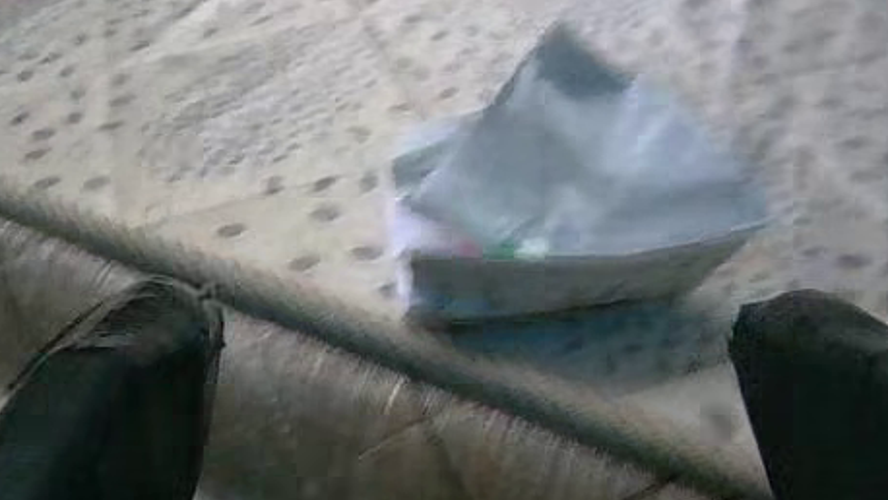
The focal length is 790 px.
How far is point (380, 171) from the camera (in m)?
0.222
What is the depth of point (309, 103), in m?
0.251
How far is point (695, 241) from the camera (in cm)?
16.6
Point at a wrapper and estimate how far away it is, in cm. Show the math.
Pixel: (576, 212)
Edge pixels: (474, 113), (628, 300)
Size in the image = sqrt((628 - 474)^2 + (300 - 113)^2) = 242 px
Physical size: about 5.6 cm
Distance = focal length * physical size / size in the image = 790 * 5.6 / 242 = 18.3 cm
